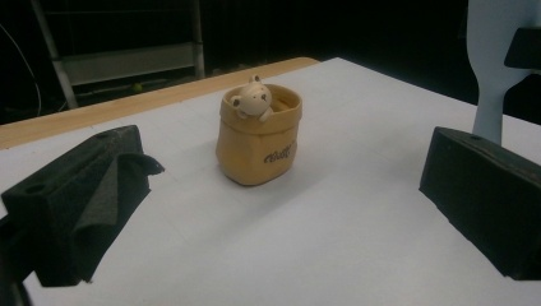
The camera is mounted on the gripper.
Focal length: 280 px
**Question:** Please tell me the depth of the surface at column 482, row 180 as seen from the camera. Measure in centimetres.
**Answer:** 7.3 cm

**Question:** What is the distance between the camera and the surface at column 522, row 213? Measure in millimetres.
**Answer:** 64 mm

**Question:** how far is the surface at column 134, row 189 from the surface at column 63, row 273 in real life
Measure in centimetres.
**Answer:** 2.8 cm

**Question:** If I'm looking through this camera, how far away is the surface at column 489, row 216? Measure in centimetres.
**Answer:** 7.1 cm

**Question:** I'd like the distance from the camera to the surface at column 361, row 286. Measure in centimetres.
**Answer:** 30.8 cm

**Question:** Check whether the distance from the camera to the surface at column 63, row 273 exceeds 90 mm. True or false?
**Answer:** False

